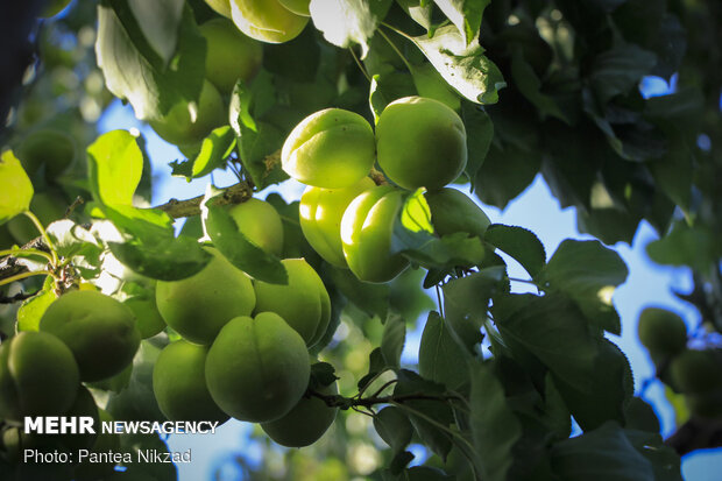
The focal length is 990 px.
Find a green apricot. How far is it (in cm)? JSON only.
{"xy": [257, 368], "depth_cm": 38.0}
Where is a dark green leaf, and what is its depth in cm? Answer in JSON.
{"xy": [462, 64], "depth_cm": 41.8}
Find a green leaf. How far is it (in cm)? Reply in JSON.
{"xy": [549, 334], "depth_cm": 38.9}
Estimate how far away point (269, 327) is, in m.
0.39
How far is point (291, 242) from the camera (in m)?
0.48
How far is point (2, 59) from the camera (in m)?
0.30
